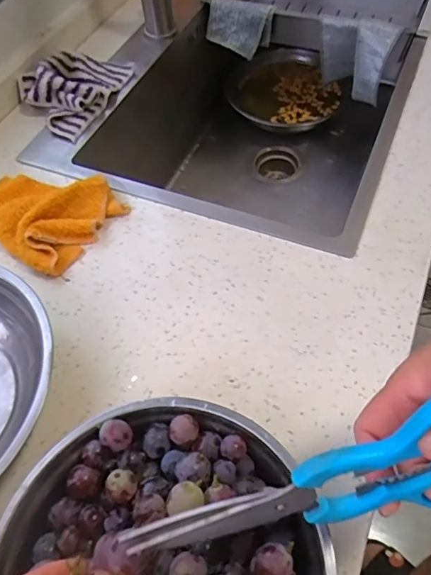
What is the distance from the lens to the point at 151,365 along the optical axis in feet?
1.44

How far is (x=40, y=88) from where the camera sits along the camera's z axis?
24.25 inches

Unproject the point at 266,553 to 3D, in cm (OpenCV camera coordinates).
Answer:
(3.3, 17.0, 30.0)

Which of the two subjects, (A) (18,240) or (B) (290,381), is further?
(A) (18,240)

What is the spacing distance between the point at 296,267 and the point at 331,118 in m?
0.52

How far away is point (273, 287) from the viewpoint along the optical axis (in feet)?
1.55

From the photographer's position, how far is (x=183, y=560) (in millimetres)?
281

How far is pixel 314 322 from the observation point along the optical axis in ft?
1.47

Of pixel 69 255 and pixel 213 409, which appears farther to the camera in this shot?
pixel 69 255

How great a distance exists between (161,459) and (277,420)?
0.11 metres

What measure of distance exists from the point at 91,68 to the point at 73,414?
49.7cm

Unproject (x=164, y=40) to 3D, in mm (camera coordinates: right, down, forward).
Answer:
(-78, -380, 713)

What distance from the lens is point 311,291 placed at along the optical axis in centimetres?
46.6

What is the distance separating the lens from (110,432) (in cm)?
34.1

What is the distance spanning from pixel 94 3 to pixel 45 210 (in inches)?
16.58

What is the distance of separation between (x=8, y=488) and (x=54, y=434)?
0.169 ft

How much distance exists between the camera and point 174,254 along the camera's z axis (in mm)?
504

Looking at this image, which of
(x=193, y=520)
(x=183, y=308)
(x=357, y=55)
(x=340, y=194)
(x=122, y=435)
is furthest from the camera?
(x=340, y=194)

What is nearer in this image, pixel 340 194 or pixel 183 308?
pixel 183 308

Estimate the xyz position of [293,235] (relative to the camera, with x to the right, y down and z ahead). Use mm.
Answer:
(85, -57, 505)

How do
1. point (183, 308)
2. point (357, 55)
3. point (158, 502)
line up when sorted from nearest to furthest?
point (158, 502) < point (183, 308) < point (357, 55)

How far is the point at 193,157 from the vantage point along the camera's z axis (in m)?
0.87

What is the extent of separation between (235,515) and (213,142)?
758mm
